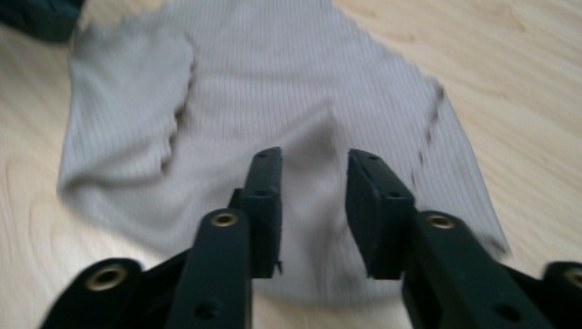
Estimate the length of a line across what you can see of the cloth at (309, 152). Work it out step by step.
Actual size ≈ 21.3 cm
Edge pixels: (63, 152), (471, 152)
Size in the image = 471 - 63 = 408 px
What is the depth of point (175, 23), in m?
0.20
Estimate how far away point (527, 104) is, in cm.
17.2
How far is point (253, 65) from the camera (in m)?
0.18
